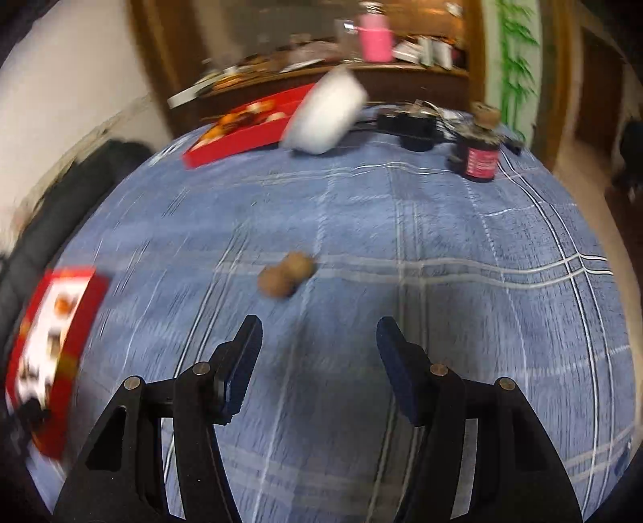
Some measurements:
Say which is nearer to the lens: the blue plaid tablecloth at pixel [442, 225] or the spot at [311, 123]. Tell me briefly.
Should be the blue plaid tablecloth at pixel [442, 225].
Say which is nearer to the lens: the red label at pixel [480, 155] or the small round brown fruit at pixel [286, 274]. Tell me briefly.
Should be the small round brown fruit.
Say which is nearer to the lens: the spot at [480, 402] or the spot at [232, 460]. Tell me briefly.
Should be the spot at [480, 402].
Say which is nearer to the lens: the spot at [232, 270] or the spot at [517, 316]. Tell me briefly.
Should be the spot at [517, 316].
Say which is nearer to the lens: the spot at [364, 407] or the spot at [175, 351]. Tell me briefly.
Should be the spot at [364, 407].
